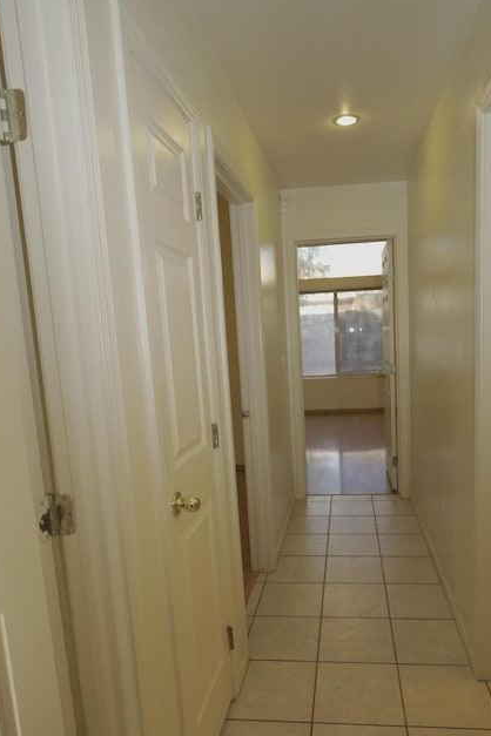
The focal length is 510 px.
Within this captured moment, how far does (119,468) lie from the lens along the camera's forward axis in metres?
1.06

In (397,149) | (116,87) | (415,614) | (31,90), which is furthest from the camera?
(397,149)

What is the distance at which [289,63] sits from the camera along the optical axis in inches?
84.7

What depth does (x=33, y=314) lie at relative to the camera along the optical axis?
1036mm

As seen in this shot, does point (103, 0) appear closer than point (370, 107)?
Yes

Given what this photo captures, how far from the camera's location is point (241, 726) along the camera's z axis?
1.73 meters

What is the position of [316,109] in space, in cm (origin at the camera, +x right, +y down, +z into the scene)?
(36, -126, 259)

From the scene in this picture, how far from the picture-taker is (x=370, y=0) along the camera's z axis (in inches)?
69.4

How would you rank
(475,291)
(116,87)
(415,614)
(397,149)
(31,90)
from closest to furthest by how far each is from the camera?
1. (31,90)
2. (116,87)
3. (475,291)
4. (415,614)
5. (397,149)

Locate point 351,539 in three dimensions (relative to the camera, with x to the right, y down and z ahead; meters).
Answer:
(0.70, 1.13, 3.20)

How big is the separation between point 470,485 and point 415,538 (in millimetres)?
1402

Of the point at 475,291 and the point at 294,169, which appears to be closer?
the point at 475,291

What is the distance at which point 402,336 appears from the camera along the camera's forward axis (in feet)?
12.6

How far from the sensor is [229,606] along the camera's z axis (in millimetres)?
1892

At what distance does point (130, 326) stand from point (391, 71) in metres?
1.81

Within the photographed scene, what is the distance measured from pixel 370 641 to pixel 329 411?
242 inches

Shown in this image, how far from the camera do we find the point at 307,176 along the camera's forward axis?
370cm

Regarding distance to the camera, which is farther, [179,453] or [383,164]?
[383,164]

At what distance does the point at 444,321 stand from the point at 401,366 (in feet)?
4.92

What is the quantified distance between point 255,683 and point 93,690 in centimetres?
110

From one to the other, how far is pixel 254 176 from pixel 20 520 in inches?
90.2

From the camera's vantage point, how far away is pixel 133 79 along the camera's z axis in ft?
4.19

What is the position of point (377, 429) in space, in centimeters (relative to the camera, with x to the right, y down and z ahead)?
(185, 87, 687)
